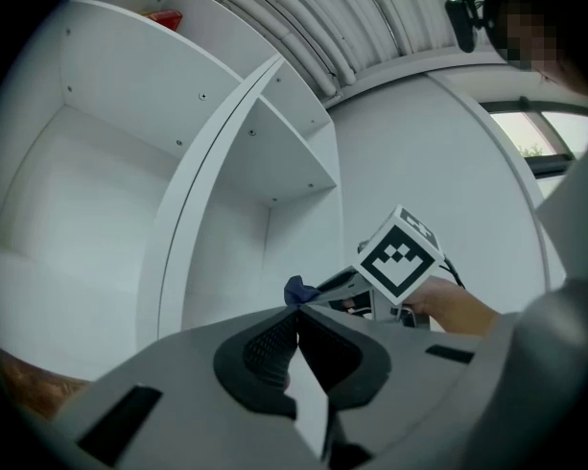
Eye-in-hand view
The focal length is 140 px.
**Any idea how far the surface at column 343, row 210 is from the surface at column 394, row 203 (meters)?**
0.246

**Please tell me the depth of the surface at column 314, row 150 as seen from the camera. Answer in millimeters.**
446

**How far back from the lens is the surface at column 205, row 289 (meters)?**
0.292

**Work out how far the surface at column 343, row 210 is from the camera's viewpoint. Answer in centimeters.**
71.0

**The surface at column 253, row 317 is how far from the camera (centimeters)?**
8.7

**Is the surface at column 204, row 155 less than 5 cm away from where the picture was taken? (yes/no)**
no

